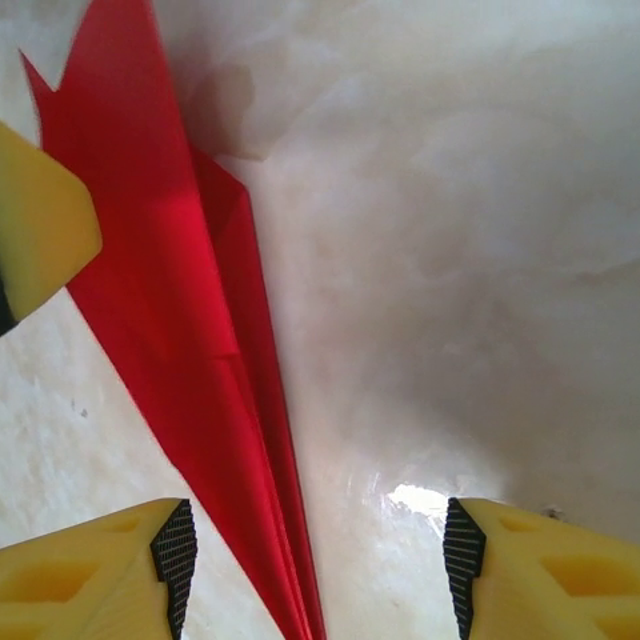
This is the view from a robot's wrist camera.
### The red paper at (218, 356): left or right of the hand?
left

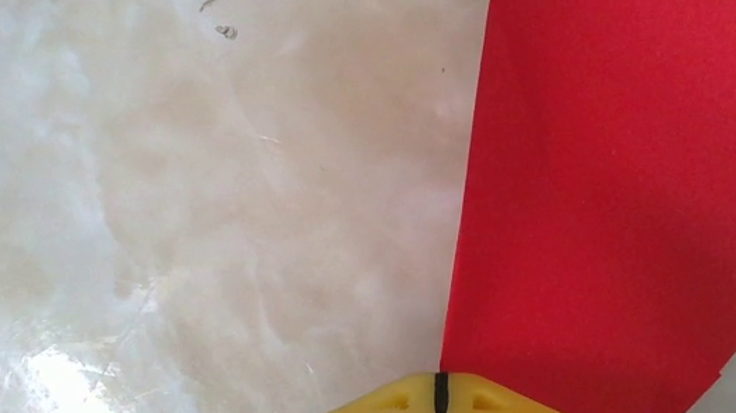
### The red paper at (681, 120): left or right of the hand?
right

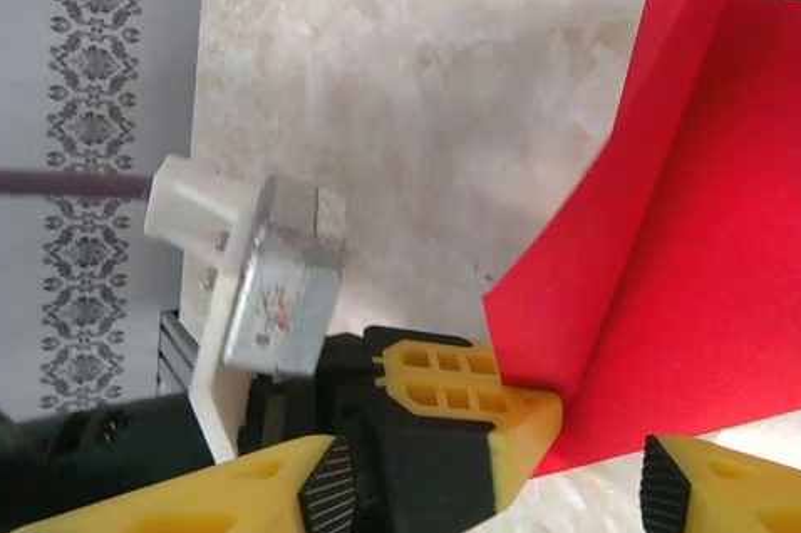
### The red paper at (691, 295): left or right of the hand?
right

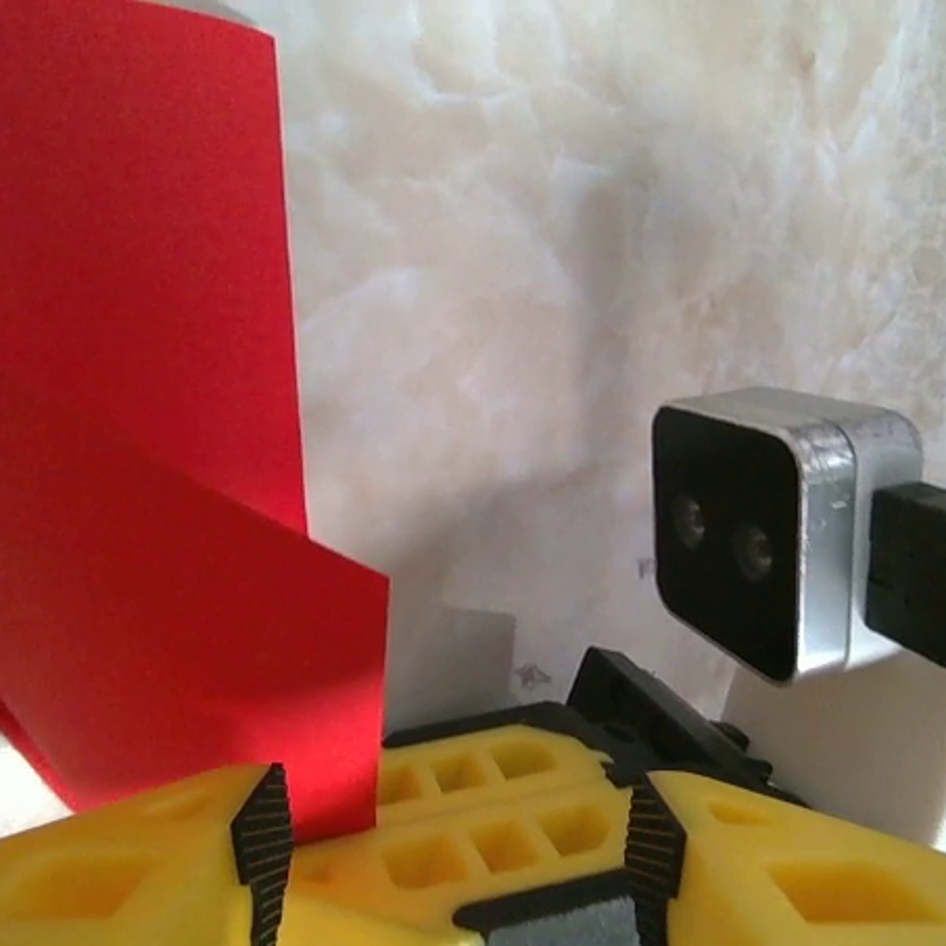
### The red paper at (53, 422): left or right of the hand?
left

